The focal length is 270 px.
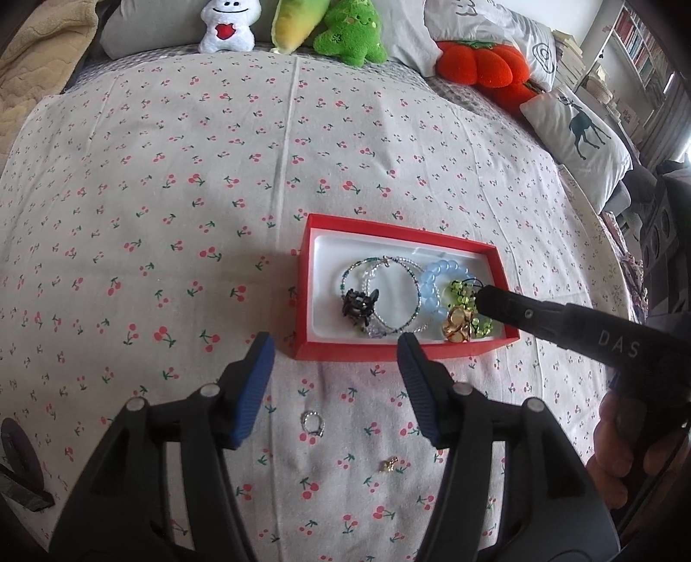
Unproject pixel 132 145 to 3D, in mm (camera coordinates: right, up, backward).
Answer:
(-239, 151, -222)

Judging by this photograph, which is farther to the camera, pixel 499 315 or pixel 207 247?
pixel 207 247

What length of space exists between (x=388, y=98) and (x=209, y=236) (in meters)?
0.320

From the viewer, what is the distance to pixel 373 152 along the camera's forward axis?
11.79 inches

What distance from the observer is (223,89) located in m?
0.269

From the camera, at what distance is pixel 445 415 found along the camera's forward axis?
6.9 centimetres

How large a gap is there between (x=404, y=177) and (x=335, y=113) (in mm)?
125

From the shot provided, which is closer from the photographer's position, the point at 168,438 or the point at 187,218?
the point at 168,438

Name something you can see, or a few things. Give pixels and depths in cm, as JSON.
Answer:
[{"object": "red box", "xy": [374, 351], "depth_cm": 16.3}]

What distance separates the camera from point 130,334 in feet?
0.497

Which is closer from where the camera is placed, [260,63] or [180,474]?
[180,474]

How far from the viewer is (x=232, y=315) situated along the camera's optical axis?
0.183m

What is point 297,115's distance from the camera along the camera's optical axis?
0.291 meters

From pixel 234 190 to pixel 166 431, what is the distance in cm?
21.5

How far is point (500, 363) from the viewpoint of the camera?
22.0 centimetres

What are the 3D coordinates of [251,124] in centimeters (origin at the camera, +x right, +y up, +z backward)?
(-9.9, 17.7, -27.3)

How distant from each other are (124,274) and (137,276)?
0.014 meters

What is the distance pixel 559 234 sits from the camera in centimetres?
36.6
